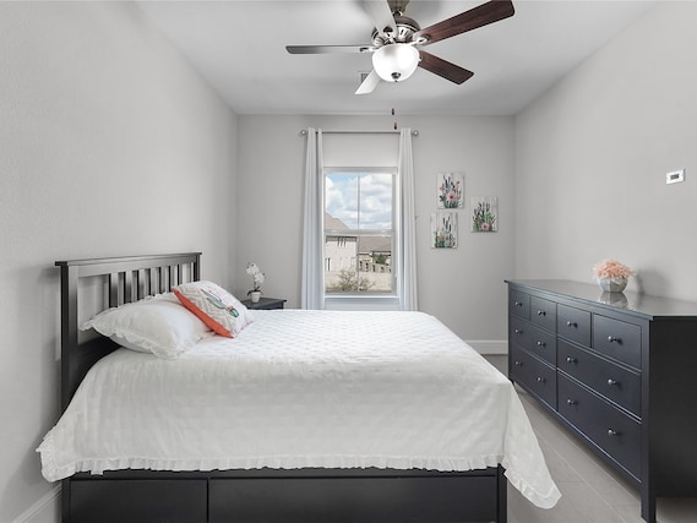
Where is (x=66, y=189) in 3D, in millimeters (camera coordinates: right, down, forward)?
(-1292, -331, 1911)

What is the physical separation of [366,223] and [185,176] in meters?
2.19

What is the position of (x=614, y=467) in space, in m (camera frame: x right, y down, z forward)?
(1.37, 1.06, 2.11)

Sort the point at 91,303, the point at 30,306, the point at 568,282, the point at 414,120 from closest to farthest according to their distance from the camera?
the point at 30,306 → the point at 91,303 → the point at 568,282 → the point at 414,120

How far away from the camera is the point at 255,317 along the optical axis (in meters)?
2.96

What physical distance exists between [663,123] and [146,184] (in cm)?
321

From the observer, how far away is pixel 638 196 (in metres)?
2.72

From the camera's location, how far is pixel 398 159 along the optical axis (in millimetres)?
4639

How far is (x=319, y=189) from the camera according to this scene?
4582 millimetres

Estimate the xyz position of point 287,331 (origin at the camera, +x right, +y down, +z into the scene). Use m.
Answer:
(-0.37, 0.42, 2.51)

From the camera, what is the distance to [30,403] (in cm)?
171

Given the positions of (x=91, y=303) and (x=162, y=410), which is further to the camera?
(x=91, y=303)

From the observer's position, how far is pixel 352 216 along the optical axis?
15.8 feet

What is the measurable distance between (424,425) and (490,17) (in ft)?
6.75

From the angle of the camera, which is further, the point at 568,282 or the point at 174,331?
the point at 568,282

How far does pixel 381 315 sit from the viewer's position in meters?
3.03

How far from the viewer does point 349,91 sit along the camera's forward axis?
389cm

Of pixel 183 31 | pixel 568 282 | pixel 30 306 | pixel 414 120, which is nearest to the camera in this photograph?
pixel 30 306

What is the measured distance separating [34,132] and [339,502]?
200 centimetres

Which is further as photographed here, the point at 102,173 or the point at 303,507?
the point at 102,173

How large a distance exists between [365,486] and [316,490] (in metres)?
0.21

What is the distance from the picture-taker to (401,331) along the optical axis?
2.47 m

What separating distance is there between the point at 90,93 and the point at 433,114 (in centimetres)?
344
